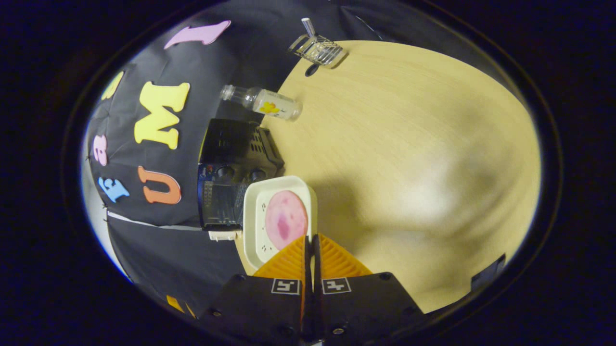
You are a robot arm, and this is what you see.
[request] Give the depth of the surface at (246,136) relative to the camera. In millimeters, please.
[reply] 355 mm
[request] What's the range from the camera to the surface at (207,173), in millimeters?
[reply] 241 mm
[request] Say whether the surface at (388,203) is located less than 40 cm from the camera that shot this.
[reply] yes
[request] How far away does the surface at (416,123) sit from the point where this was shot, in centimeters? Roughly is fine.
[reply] 15 cm
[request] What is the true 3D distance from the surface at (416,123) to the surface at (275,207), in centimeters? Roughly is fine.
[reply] 22 cm
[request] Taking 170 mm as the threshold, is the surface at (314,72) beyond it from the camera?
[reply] yes
